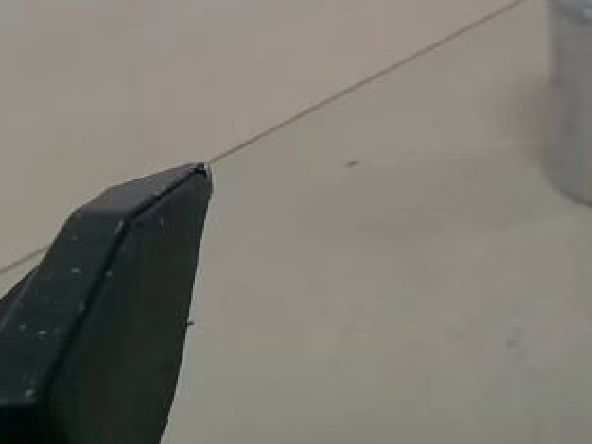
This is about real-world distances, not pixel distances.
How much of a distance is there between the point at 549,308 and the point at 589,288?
18 mm

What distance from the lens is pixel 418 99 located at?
0.378 meters

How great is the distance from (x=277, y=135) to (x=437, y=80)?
0.295 ft

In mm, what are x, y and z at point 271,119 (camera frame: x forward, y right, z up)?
(393, -12, 54)

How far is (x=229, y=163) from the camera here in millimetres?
374

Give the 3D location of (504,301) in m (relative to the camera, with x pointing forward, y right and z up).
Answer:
(0.270, 0.076, -0.029)

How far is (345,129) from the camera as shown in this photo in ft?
1.223

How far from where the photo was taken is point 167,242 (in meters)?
0.088

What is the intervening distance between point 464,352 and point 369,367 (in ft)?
0.108

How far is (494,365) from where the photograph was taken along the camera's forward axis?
251 millimetres

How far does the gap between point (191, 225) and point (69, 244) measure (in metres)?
0.024

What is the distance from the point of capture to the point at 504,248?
288 millimetres

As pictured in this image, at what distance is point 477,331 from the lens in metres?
0.263

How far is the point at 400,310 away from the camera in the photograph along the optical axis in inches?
10.92

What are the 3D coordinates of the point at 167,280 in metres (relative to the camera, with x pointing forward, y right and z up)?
(0.088, -0.014, -0.006)

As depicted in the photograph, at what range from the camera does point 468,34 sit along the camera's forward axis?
1.366 feet

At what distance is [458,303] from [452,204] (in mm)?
54
